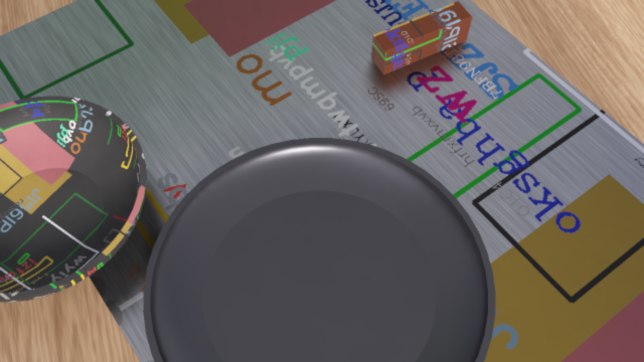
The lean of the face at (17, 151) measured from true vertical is 55°.
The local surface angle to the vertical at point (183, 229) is 59°.
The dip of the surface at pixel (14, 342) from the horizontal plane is 0°.
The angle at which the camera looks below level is 58°.
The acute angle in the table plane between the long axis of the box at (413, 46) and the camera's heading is 62°.
